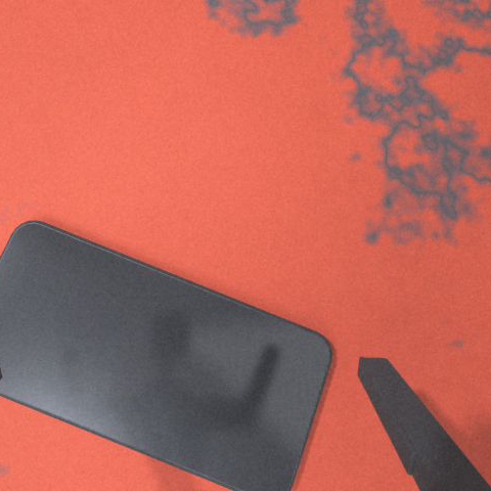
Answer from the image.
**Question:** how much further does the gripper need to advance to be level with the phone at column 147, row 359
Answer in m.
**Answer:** 0.046 meters

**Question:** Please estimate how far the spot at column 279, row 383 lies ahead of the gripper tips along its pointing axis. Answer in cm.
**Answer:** 4.5 centimeters

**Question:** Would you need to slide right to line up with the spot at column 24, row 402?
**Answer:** no

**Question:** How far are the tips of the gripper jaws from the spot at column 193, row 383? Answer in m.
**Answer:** 0.058 meters

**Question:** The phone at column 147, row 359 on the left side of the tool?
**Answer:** yes

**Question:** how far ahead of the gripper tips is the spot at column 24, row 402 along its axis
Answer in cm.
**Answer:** 3.4 centimeters

